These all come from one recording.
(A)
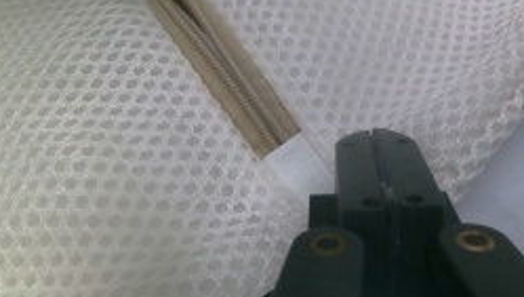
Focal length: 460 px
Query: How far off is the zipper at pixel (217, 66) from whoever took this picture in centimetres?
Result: 11.6 cm.
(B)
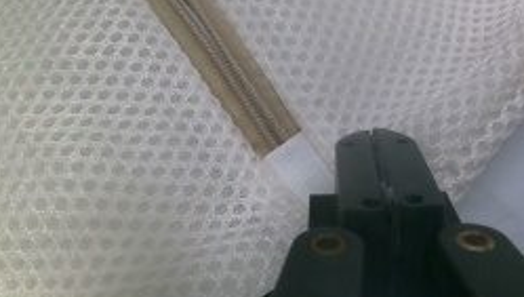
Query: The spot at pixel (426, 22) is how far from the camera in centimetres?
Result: 11.7 cm.
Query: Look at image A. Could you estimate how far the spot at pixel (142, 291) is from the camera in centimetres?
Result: 9.4 cm.
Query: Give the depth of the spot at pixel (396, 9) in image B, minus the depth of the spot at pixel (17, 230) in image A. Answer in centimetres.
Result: 2.2 cm.
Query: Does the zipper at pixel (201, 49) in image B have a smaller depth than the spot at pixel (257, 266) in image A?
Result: No.
